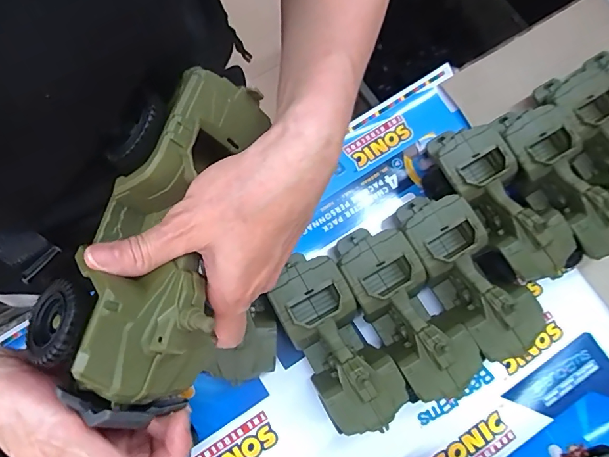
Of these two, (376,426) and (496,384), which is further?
(496,384)

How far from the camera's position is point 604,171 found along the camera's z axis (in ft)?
1.848

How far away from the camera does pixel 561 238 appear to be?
500 millimetres

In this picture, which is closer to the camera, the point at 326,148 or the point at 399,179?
the point at 326,148

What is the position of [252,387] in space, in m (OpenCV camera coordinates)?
(-0.059, 0.177, 0.486)

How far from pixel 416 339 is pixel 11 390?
359 mm

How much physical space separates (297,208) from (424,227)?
296mm

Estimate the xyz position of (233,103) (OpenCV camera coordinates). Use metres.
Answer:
(-0.040, -0.069, 0.243)

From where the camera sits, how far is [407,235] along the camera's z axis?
480mm

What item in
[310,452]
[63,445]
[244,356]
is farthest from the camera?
[310,452]

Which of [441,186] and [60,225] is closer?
[60,225]

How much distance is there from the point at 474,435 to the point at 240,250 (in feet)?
1.395

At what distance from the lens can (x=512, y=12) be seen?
3.571ft

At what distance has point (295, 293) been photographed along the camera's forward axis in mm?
449

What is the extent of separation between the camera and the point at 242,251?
213 mm

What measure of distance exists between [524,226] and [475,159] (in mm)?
86

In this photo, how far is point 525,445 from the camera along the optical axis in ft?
1.704

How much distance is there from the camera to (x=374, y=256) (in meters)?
0.468

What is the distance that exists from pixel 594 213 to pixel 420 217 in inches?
7.38

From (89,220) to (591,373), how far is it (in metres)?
0.563

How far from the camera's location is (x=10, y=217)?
0.782ft

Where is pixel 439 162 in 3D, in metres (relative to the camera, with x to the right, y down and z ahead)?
(0.145, -0.073, 0.506)

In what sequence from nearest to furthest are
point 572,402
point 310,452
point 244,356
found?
point 244,356 < point 310,452 < point 572,402
